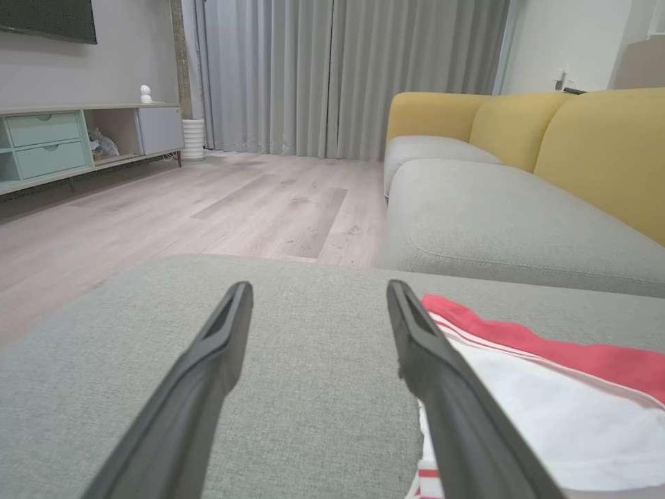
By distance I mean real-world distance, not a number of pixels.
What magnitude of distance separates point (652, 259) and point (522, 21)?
9.693 feet

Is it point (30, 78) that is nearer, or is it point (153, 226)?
point (153, 226)

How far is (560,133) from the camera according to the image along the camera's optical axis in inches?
52.78

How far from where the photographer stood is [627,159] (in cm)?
93.4

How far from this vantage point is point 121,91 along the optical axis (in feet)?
8.33

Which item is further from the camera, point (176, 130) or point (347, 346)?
point (176, 130)

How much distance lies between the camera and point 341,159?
3693mm

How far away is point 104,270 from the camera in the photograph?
1.15m

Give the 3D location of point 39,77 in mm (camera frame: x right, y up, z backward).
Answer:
(-1721, 1019, -1882)

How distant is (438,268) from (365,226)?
1.12m

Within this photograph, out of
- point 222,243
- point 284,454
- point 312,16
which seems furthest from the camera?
point 312,16

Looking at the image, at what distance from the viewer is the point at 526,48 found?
2.59 m

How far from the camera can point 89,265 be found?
1.18 m

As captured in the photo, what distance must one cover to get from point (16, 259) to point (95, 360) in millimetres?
1345

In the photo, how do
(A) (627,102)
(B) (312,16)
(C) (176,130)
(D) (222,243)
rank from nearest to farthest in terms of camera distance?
(A) (627,102) → (D) (222,243) → (C) (176,130) → (B) (312,16)

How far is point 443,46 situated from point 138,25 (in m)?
2.65

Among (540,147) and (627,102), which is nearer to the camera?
(627,102)

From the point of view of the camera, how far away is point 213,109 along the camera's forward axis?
3.74 meters

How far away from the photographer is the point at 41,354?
27.3 cm

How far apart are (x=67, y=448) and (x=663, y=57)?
1.93 meters

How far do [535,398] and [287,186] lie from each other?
2321 mm

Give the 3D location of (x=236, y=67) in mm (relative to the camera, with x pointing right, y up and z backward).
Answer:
(-1009, 1914, -3559)

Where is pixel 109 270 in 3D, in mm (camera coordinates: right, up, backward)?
(-794, -74, -1155)
